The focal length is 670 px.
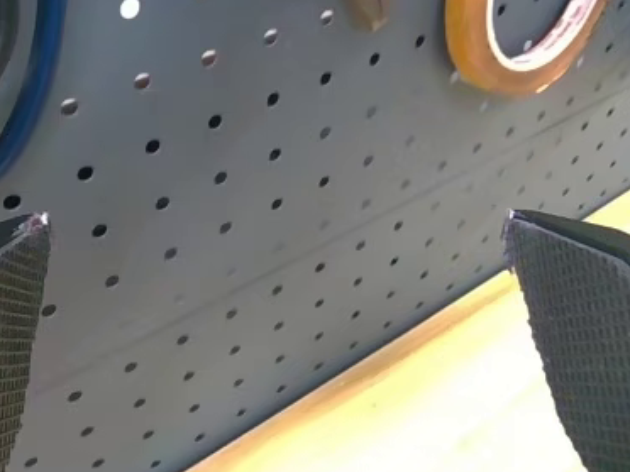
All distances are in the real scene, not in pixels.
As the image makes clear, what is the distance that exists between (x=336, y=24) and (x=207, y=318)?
12.8cm

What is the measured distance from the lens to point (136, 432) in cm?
28.6

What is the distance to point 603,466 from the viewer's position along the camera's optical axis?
0.290 feet

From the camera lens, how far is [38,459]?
0.846 feet

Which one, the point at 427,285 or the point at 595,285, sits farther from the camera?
the point at 427,285

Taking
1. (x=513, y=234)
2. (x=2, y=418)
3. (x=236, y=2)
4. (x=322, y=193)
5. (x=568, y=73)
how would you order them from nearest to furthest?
(x=2, y=418) → (x=513, y=234) → (x=236, y=2) → (x=322, y=193) → (x=568, y=73)

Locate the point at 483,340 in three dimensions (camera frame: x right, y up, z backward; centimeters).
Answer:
(9.0, -5.6, -38.3)

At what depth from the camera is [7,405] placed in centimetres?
8.2

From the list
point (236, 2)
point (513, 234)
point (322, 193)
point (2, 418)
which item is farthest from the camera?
point (322, 193)

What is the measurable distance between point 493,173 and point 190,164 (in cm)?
19.1

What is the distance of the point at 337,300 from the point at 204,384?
76mm

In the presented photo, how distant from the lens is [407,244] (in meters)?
0.342

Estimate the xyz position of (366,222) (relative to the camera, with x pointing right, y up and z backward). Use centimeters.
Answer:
(2.3, 0.7, -30.9)

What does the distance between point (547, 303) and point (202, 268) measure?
17.0cm

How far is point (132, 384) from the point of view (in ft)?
0.878

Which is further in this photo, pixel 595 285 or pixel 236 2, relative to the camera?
pixel 236 2

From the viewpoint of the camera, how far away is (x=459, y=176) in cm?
33.8

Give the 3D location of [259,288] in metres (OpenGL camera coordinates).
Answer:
(-0.024, -0.022, -0.286)

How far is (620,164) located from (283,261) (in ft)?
0.904

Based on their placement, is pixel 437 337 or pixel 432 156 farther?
pixel 437 337

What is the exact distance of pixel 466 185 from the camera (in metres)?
0.346

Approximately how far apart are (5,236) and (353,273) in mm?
248

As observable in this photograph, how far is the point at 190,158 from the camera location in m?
0.217
